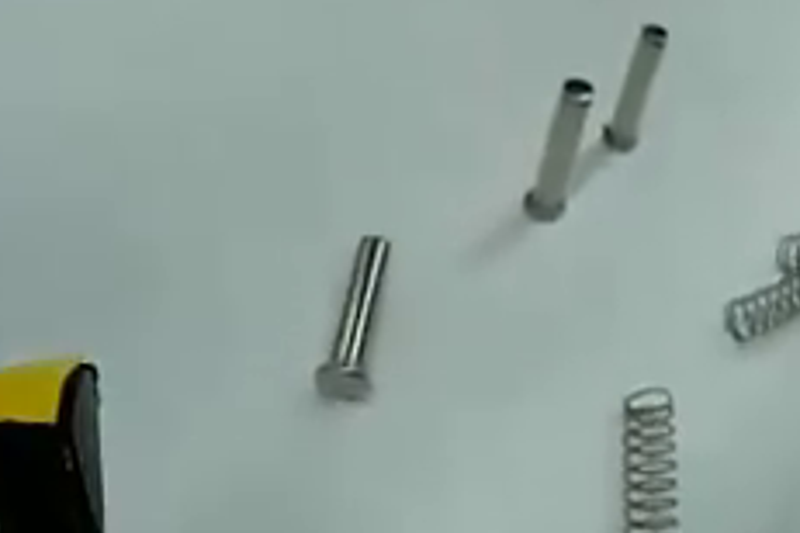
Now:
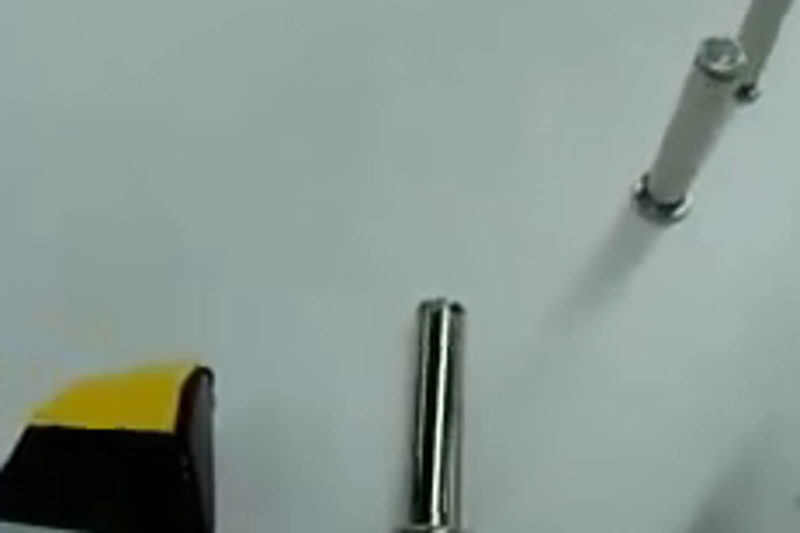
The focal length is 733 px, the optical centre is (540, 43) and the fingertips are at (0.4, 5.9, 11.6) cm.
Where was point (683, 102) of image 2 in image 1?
[555, 127]
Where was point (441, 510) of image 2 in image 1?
[358, 359]
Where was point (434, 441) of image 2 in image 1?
[357, 317]
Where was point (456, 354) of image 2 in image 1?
[383, 272]
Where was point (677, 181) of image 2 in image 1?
[552, 189]
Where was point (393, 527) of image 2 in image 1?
[318, 370]
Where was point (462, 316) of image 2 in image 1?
[390, 250]
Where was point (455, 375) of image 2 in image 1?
[378, 283]
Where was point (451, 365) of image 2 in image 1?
[379, 277]
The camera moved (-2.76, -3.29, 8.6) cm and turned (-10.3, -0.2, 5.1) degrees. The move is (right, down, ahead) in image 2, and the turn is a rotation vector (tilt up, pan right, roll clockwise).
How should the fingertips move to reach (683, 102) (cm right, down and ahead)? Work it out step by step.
Same point in image 1: (555, 127)
Lens distortion: small
With the camera's turn undone = (555, 127) rotated by (10.3, 0.2, -5.1) degrees = (559, -7)
Parallax in x = 559 - 683 = -124 px
Pixels from centre = 559 - 540 = 19 px
Depth = (focal length · move right - pixels from centre · move ahead) / parallax = (733 · (-2.76) - 19 · 8.6) / (-124) = (-2023.08 - 163.4) / (-124) = -2186.48 / (-124) = 17.6 cm
Right of the camera = (x - centre x) · depth / focal length = (683 - 540) · 17.6 / 733 = 3.4 cm
Down from the camera = (y - centre y) · depth / focal length = (102 - 43) · 17.6 / 733 = 1.4 cm
Offset = (right, down, depth) - fingertips = (3.4, 1.4, 17.6) - (0.4, 5.9, 11.6) = (3.0, -4.5, 6.0) cm
Between the fingers? no
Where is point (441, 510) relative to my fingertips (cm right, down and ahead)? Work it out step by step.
Same point in image 1: (358, 359)
Lens distortion: too large to triangulate
Depth by eye ≈ 12.4 cm
Right of the camera ≈ -2.0 cm
Down from the camera ≈ 9.3 cm
Offset = (right, down, depth) - fingertips = (-2.0, 9.3, 12.4) - (0.4, 5.9, 11.6) = (-2.4, 3.4, 0.8) cm
Between the fingers? no
